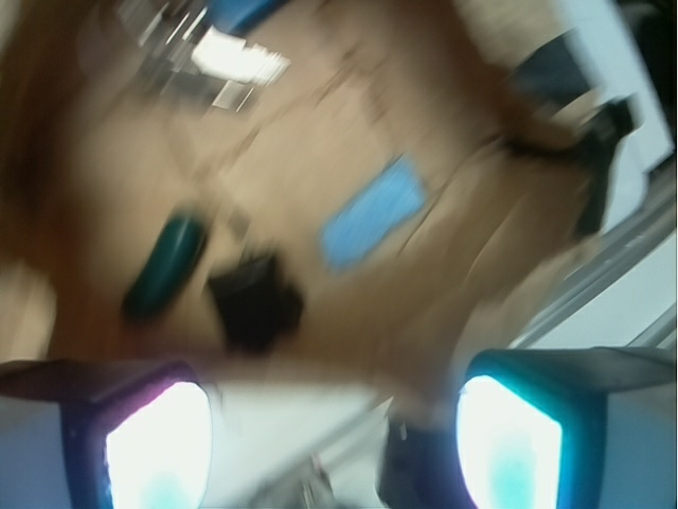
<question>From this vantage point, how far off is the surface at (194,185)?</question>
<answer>around 0.203 m</answer>
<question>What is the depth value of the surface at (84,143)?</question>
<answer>around 0.193 m</answer>
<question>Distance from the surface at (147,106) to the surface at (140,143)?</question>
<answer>around 0.021 m</answer>
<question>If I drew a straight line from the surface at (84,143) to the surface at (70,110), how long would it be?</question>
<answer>around 0.020 m</answer>
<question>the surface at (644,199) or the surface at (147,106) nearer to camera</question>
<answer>the surface at (147,106)</answer>
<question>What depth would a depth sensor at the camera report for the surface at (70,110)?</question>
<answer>around 0.189 m</answer>
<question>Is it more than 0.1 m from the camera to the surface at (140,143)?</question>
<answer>yes</answer>
